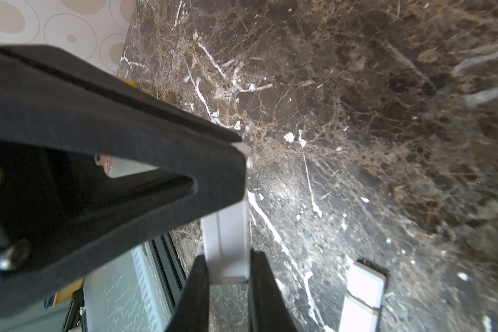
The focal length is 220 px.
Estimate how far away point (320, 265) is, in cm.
15.9
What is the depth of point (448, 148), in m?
0.116
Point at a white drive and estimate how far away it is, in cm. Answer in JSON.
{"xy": [362, 298], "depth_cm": 13.3}
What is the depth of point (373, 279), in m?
0.130
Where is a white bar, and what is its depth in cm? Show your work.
Position in the image: (228, 239)
Opposite edges: (202, 239), (249, 236)
Span in the image = √((249 - 202)² + (239 - 236)²) = 47 px
Actual span ≈ 1.9 cm
Distance from the camera = focal length × actual span / span in the image = 220 × 1.9 / 47 = 8.9 cm
